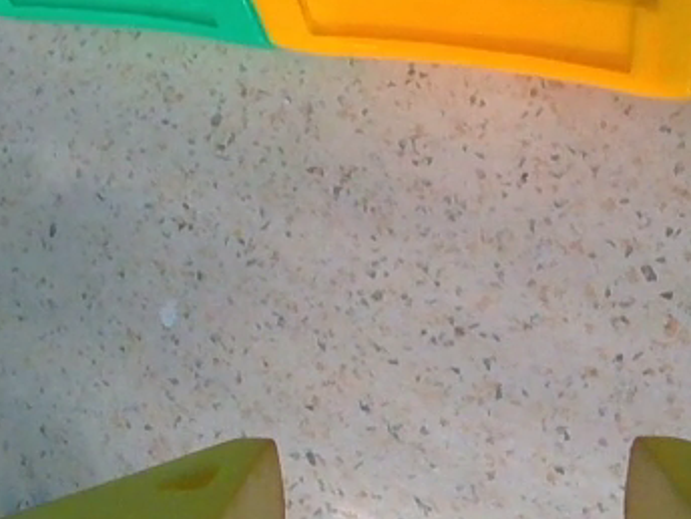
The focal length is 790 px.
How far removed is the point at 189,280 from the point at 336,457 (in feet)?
0.263

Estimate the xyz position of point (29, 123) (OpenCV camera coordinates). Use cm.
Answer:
(-12.3, -5.4, 32.1)

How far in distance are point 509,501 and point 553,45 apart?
13.2 centimetres

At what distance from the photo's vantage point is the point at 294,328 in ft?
0.873

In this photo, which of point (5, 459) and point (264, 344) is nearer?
point (264, 344)

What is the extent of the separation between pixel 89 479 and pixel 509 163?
0.197 meters

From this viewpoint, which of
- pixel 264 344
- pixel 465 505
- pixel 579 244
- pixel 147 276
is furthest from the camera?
pixel 147 276

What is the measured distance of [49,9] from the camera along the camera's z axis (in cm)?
26.7

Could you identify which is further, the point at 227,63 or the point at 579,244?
the point at 227,63

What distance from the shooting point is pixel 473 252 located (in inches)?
9.25

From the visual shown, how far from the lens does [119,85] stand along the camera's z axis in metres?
0.299

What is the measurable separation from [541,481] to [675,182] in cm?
9.4

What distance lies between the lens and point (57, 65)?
12.34 inches

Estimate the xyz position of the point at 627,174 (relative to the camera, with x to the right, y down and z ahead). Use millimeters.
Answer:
(79, -24, 212)

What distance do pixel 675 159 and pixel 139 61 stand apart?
19.3cm

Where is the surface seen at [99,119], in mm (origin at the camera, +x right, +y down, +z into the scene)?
(-92, -53, 304)

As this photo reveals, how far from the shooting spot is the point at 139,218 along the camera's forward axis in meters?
0.296

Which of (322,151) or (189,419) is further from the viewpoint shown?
(189,419)

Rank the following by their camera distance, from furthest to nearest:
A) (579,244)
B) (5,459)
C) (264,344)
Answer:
(5,459) > (264,344) > (579,244)

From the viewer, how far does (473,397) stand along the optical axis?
0.237 m

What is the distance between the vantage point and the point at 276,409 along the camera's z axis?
0.888ft

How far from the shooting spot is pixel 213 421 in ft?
0.929

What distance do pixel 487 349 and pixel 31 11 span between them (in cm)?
18.9
